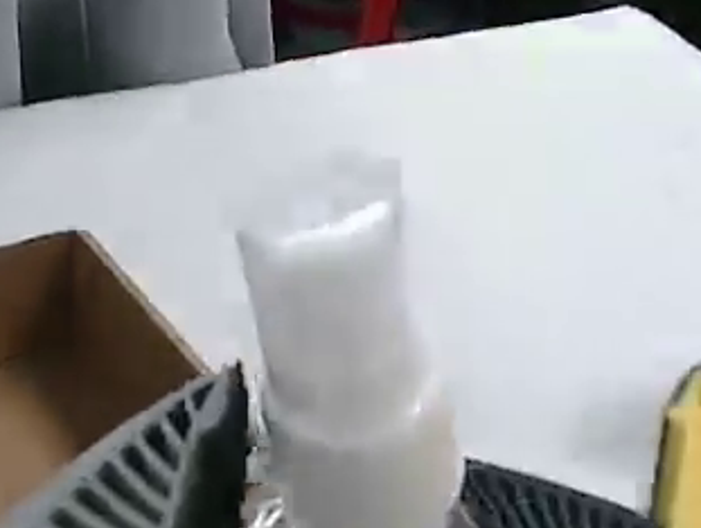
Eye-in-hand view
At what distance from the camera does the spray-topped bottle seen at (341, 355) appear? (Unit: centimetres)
Its depth is about 11 cm.

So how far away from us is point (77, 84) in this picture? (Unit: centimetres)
Point (77, 84) sits about 58 cm away.

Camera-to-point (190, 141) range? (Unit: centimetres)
Estimated at 55 cm.

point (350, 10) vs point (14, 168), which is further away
Farther: point (350, 10)

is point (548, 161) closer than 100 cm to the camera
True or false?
true

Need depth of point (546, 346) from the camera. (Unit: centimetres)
Roughly 46 cm.

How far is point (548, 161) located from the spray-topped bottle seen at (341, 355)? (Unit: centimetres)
The distance is about 51 cm.

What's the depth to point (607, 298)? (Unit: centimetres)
The depth is 49 cm.

